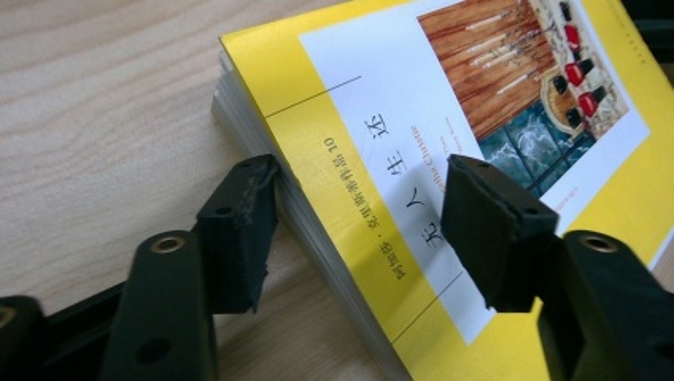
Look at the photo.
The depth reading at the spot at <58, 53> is 4.1 in.
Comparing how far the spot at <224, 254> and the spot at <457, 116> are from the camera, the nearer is the spot at <224, 254>.
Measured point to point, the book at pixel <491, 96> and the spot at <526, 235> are 3.1 in apart.
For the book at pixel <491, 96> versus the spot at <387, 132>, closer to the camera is the spot at <387, 132>.
